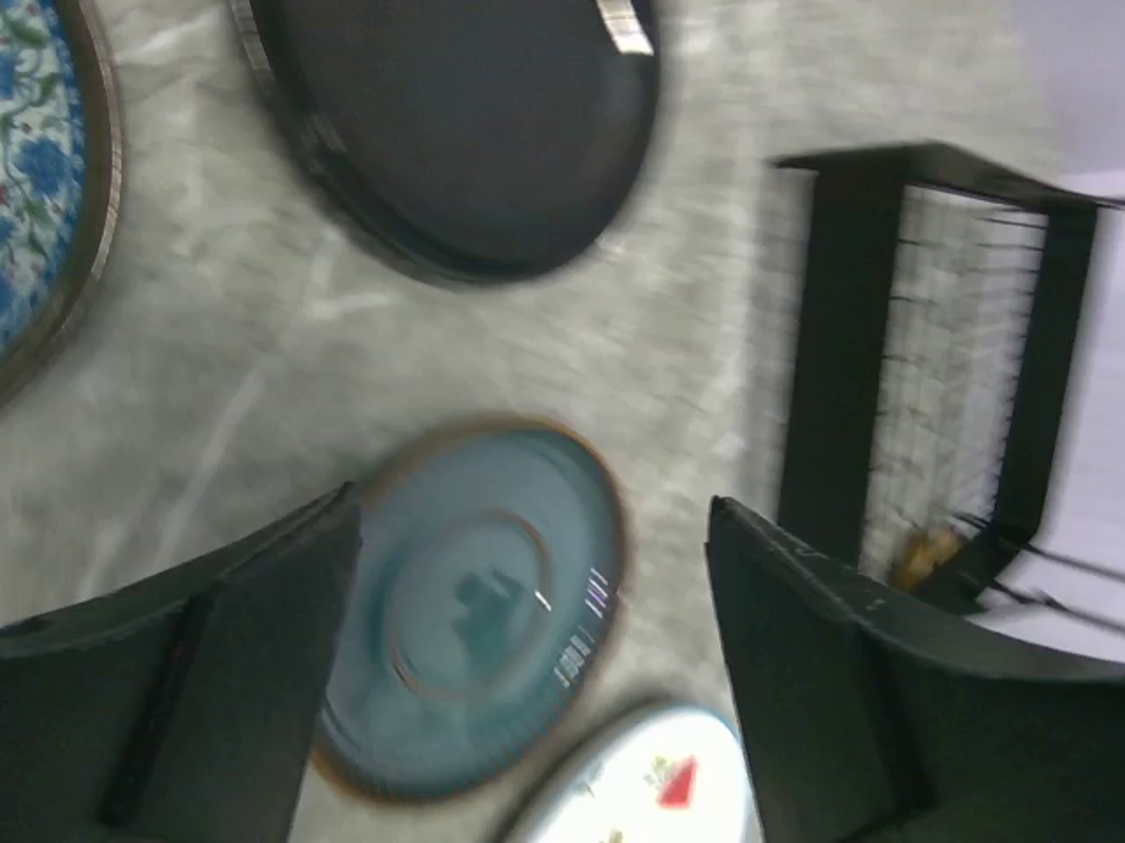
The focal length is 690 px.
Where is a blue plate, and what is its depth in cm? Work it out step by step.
Pixel: (489, 571)
Edge pixels: (442, 794), (519, 419)
Size in pixels = sqrt((519 - 442)**2 + (794 - 419)**2) = 383 px
Actual size ~ 13.7 cm
Distance = focal length * actual size / size in pixels = 690 * 13.7 / 383 = 24.7 cm
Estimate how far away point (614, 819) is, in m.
0.324
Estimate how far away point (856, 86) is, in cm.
36.9
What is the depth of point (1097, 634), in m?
0.631
